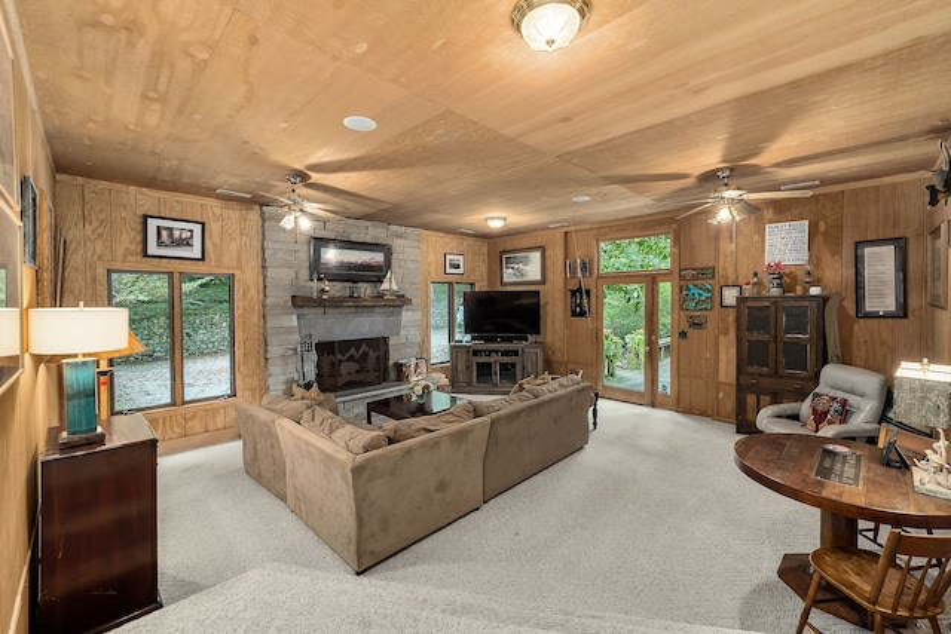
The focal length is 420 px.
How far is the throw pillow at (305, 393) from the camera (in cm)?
372.3
